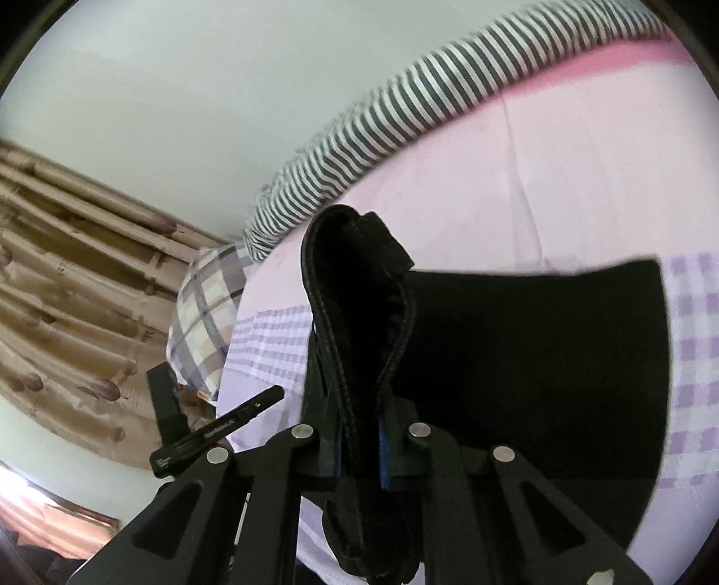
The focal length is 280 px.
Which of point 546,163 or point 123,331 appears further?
point 123,331

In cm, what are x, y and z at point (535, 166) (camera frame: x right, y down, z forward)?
(16.7, -13.1, 19.8)

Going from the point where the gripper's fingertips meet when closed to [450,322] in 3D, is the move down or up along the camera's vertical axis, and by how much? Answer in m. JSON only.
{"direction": "up", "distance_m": 0.023}

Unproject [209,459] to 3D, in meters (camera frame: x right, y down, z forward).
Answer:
(-0.042, 0.044, 0.061)

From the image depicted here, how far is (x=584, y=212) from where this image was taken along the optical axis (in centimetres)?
15.1

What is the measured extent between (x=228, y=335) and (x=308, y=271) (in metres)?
0.736

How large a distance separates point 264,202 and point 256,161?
0.224 metres

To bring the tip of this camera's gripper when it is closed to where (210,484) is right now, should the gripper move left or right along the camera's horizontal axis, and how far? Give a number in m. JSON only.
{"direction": "left", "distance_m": 0.038}

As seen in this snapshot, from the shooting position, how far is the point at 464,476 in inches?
2.17

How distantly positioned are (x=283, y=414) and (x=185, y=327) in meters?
0.628

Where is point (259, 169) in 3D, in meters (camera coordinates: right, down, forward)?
(-0.284, -0.390, 0.693)

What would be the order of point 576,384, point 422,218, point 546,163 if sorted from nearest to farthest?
point 576,384 < point 546,163 < point 422,218

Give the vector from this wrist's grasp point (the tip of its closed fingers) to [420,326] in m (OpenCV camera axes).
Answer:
(0.051, -0.019, 0.100)

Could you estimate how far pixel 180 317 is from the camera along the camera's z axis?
31.91 inches

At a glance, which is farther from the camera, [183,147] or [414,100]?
[183,147]

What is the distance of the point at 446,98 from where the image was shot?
28.5cm

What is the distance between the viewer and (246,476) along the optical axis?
0.061 meters

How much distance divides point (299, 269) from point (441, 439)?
470mm

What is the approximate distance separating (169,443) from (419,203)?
0.387 metres

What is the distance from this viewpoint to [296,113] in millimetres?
506

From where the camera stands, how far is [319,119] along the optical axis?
0.518 meters

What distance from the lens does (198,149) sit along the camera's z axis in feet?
2.025

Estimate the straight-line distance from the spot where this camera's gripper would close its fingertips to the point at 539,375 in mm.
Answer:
109

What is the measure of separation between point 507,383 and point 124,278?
1.252 m

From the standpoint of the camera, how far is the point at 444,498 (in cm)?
4.9

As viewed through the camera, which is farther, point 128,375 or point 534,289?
point 128,375

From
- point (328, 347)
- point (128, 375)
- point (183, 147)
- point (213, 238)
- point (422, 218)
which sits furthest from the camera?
point (213, 238)
